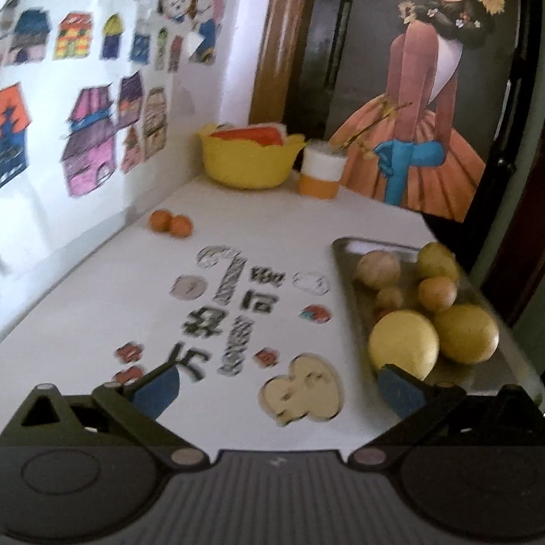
Question: Depth check: which is nearer the camera, the orange-and-white cup or the small orange fruit near (x=181, y=227)?
Answer: small orange fruit

Question: To pick up the orange-and-white cup, how wide is it across? Measure in millimetres.
Answer: 76

Question: Compute the depth of the metal tray in camera coordinates. Measure in millimetres.
Answer: 264

Question: Which is further off, the yellow bowl or the round yellow fruit near (x=405, y=339)?
Answer: yellow bowl

